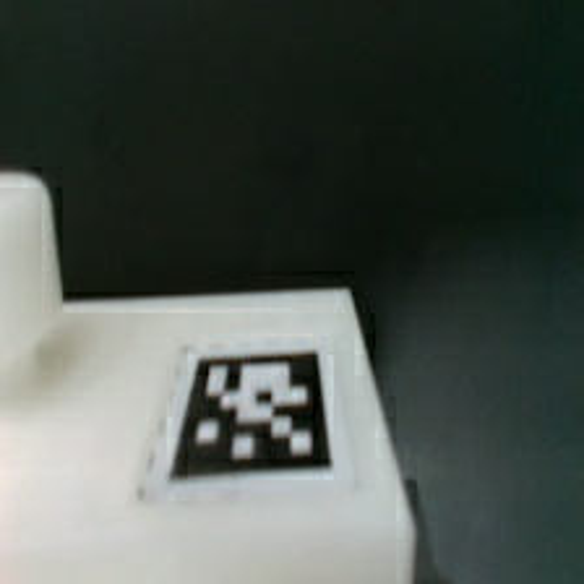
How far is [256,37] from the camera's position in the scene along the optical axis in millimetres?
83

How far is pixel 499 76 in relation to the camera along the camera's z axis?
0.282 feet

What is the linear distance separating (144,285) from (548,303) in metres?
0.091

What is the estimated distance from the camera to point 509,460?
10.1 cm

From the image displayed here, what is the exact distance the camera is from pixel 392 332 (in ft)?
0.310

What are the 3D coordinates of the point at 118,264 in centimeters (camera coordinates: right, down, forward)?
(-3.8, -0.3, 8.9)

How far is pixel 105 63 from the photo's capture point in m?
0.083

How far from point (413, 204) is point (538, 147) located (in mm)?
27

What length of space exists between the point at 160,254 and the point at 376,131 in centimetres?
4.9

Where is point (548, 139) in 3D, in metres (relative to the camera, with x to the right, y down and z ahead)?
(0.054, -0.018, 0.089)

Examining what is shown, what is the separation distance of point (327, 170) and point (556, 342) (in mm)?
59

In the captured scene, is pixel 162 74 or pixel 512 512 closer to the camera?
pixel 162 74

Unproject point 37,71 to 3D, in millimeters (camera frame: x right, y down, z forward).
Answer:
(-52, -24, 82)

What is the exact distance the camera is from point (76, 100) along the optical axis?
84mm

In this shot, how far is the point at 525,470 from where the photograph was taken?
10.2cm

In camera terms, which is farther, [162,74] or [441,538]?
[441,538]

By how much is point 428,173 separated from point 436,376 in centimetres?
2.7

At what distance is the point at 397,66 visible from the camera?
0.278 ft

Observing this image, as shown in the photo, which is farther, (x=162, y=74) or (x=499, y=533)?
(x=499, y=533)

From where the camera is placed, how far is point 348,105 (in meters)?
0.086
